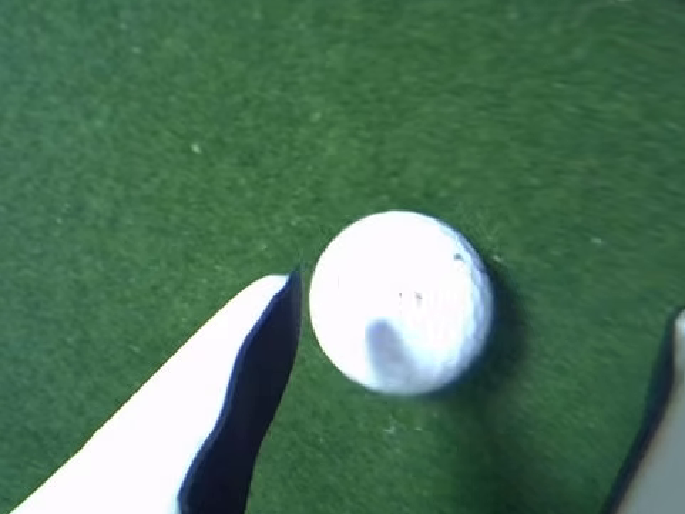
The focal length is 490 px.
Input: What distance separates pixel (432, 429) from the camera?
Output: 15.0 centimeters
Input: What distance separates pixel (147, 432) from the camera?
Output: 6.7 centimeters
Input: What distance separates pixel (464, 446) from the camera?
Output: 15.0 centimeters
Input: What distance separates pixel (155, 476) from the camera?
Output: 6.1 centimeters
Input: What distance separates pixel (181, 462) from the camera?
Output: 6.3 centimeters
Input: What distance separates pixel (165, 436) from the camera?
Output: 6.7 centimeters
